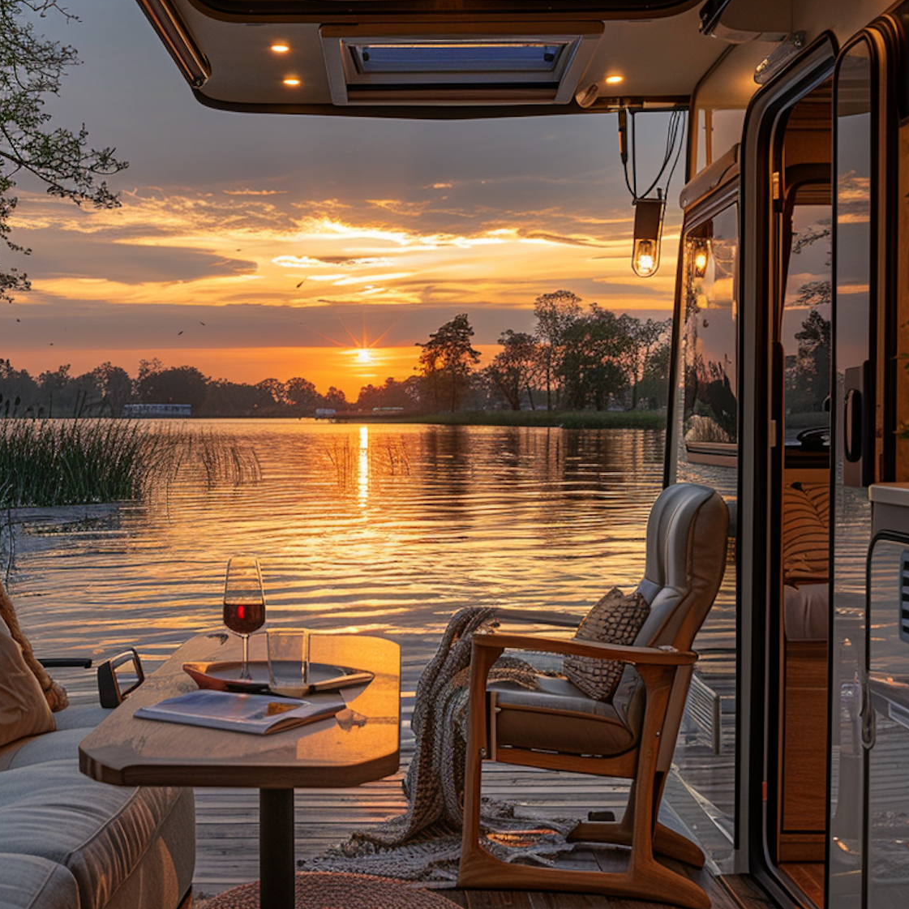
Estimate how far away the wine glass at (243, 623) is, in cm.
190.9
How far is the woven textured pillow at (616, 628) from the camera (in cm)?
292.6
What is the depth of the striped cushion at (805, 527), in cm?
284.0
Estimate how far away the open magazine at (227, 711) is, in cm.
163.9
